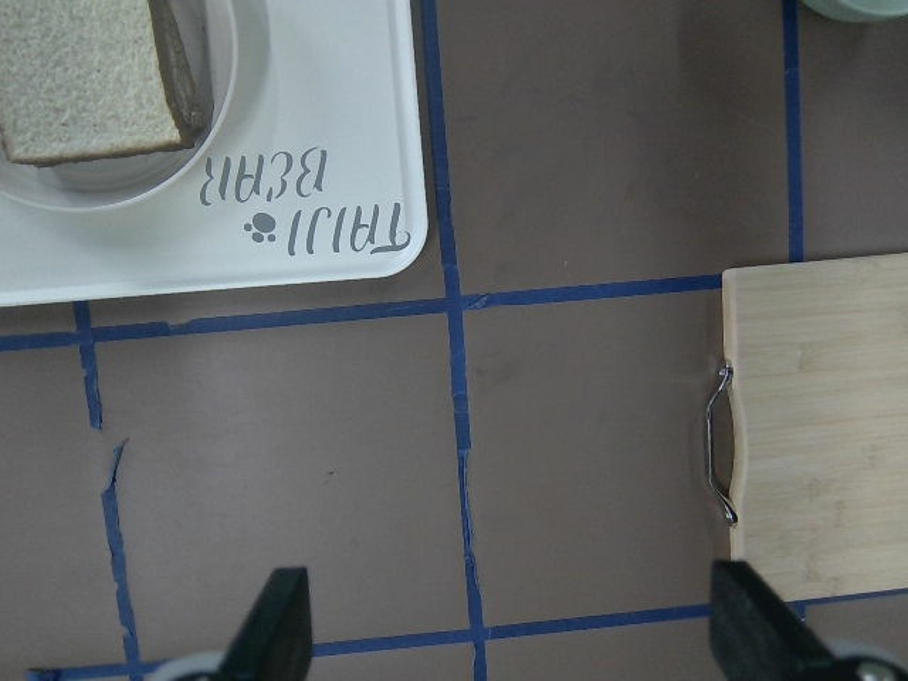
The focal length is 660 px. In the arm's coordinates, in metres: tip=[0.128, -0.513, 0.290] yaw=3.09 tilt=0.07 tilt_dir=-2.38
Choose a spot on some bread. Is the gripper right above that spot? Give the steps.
Bread: pixel (95, 78)
Going straight down, the gripper lands at: (455, 399)
Offset right in the image ≈ -0.205 m
Offset up in the image ≈ 0.202 m
Image right, in the arm's axes = (cos(yaw), sin(yaw)) = (cos(3.09), sin(3.09)) = (-0.999, 0.052)
Image up, in the arm's axes = (-sin(yaw), cos(yaw)) = (-0.052, -0.999)
Move = offset right × image right + offset up × image up = -0.205 × (-0.999, 0.052) + 0.202 × (-0.052, -0.999) = (0.194, -0.212) m
New position = tip + move = (0.128, -0.513) + (0.194, -0.212) = (0.322, -0.725) m
Distance to move = √(0.194² + (-0.212)²) = 0.287 m
Lined up (within 0.02 m)? 0.287 ≥ 0.02, so no
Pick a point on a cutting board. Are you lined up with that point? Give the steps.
Cutting board: pixel (815, 329)
Going straight down, the gripper lands at: (455, 399)
Offset right in the image ≈ 0.243 m
Offset up in the image ≈ 0.042 m
Image right, in the arm's axes = (cos(yaw), sin(yaw)) = (cos(3.09), sin(3.09)) = (-0.999, 0.052)
Image up, in the arm's axes = (-sin(yaw), cos(yaw)) = (-0.052, -0.999)
Move = offset right × image right + offset up × image up = 0.243 × (-0.999, 0.052) + 0.042 × (-0.052, -0.999) = (-0.245, -0.029) m
New position = tip + move = (0.128, -0.513) + (-0.245, -0.029) = (-0.117, -0.542) m
Distance to move = √((-0.245)² + (-0.029)²) = 0.247 m
Lined up (within 0.02 m)? 0.247 ≥ 0.02, so no
